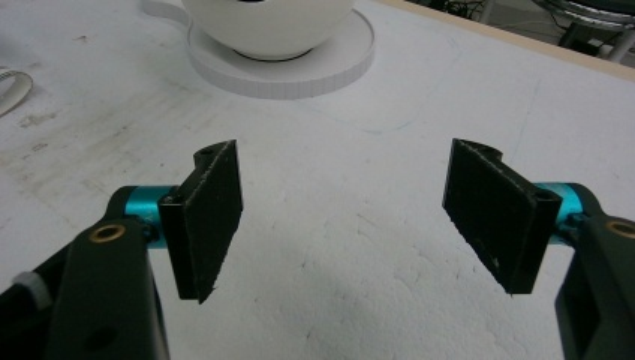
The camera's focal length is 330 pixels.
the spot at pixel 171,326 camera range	5.6 inches
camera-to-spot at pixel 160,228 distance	3.1 inches
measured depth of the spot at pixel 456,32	12.9 inches
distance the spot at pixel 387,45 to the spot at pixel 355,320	9.9 inches
